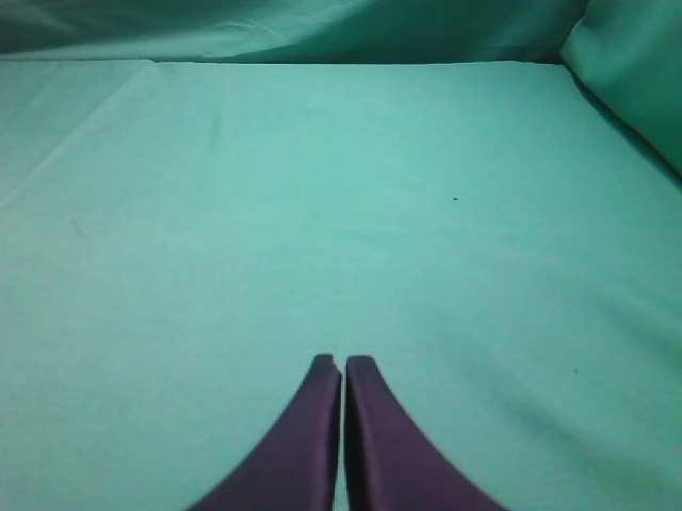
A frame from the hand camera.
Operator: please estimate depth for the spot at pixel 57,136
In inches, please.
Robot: 20.2 inches
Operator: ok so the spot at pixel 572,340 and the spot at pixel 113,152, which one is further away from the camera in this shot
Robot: the spot at pixel 113,152
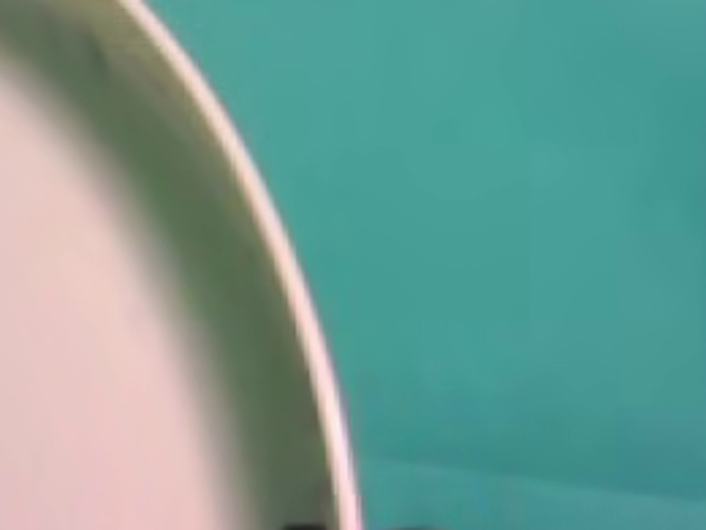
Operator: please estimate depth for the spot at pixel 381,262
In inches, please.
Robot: 9.9 inches
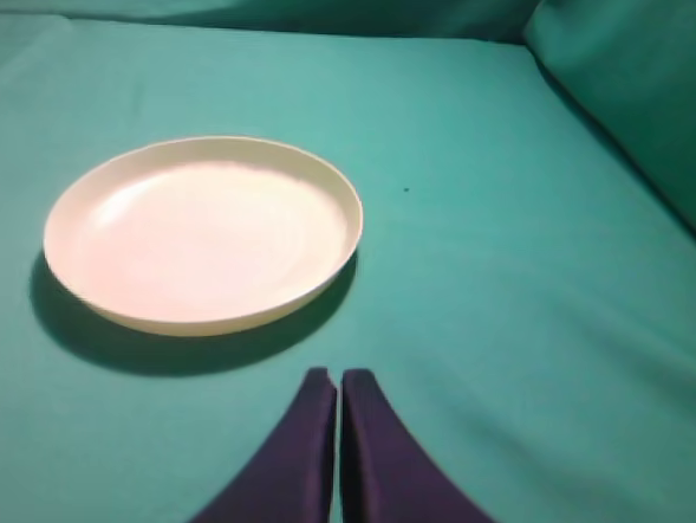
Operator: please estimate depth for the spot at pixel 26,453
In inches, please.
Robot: 9.9 inches
